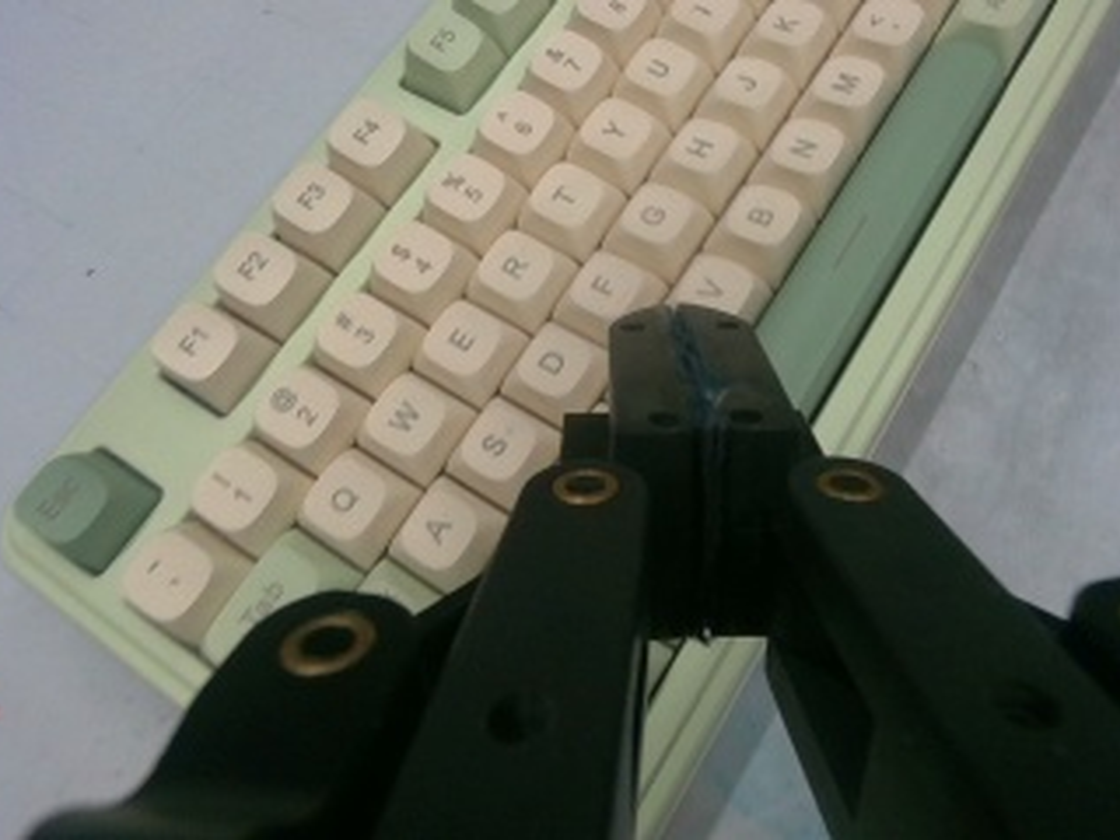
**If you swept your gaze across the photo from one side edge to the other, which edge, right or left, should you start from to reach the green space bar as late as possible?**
left

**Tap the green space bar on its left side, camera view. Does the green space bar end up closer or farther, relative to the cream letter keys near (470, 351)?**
farther

